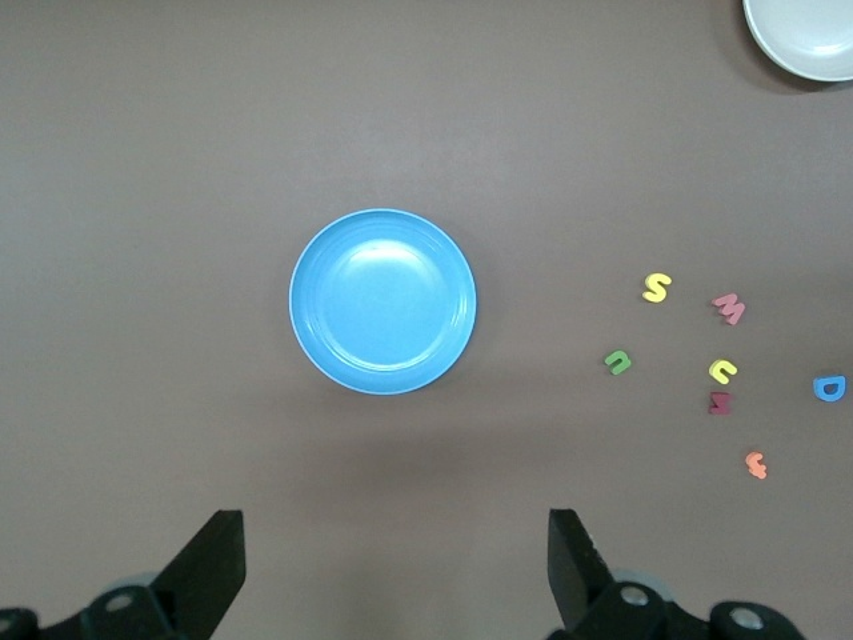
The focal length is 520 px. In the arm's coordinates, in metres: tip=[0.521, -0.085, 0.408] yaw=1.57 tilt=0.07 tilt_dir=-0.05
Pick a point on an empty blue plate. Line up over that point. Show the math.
Empty blue plate: at (384, 302)
Where the gripper would land: (422, 324)
Gap right in the picture ≈ -0.041 m
Gap up in the picture ≈ 0.025 m
Picture right, in the arm's axes = (cos(yaw), sin(yaw)) = (cos(1.57), sin(1.57)) = (0.001, 1.000)
Picture up, in the arm's axes = (-sin(yaw), cos(yaw)) = (-1.000, 0.001)
Move = gap right × picture right + gap up × picture up = -0.041 × (0.001, 1.000) + 0.025 × (-1.000, 0.001) = (-0.025, -0.041) m
New position = tip + move = (0.521, -0.085) + (-0.025, -0.041) = (0.496, -0.126) m
Length of the move = √((-0.025)² + (-0.041)²) = 0.048 m
Lined up already (within 0.02 m)? 0.048 ≥ 0.02, so no
